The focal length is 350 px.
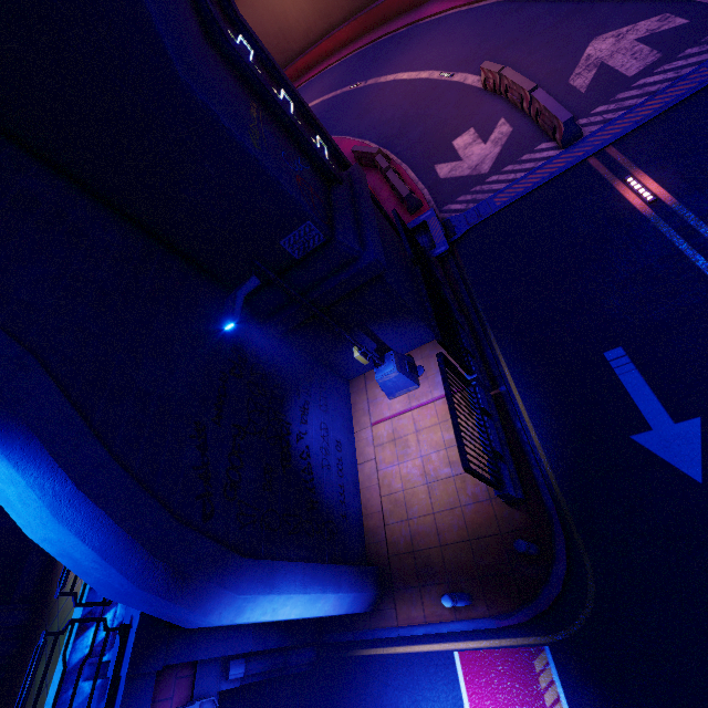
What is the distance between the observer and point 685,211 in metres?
8.34

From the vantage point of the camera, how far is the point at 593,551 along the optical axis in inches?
261

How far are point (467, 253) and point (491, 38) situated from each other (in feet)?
44.0

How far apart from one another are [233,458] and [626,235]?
1070 cm

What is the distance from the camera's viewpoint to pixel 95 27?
5027mm

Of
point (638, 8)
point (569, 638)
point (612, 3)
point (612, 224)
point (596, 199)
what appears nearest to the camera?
point (569, 638)

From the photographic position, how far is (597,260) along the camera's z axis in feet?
29.7

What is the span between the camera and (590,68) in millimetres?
12312

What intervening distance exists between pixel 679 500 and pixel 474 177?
38.5ft

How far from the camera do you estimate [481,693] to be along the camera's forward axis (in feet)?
21.8

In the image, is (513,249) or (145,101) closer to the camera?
(145,101)

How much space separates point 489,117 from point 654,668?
1710cm

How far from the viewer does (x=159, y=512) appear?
201 inches

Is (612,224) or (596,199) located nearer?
(612,224)

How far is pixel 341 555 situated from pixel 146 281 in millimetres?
7344

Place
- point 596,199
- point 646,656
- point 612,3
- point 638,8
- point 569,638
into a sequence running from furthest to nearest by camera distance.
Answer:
point 612,3
point 638,8
point 596,199
point 569,638
point 646,656

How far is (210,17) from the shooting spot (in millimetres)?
6895

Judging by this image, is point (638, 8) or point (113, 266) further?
point (638, 8)

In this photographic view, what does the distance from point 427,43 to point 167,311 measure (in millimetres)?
24216

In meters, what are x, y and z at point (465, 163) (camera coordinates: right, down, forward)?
(4.42, -7.58, 14.06)

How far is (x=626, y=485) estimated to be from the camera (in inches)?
266

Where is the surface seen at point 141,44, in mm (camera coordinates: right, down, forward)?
(-3139, -4558, 5219)

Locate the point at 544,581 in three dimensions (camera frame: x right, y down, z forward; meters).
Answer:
(3.60, 4.29, 6.69)
